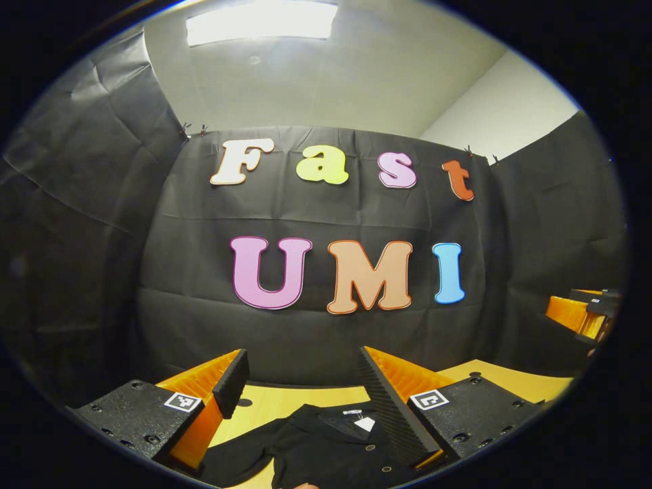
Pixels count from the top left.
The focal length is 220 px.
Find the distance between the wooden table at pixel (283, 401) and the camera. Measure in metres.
0.470 metres.
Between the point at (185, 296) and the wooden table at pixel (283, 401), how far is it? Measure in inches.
21.5 inches.
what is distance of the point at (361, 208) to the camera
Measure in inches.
33.1 inches.
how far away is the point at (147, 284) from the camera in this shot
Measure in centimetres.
63.7 centimetres.
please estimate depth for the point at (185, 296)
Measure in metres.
0.655 metres.
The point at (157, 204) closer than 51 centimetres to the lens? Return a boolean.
False
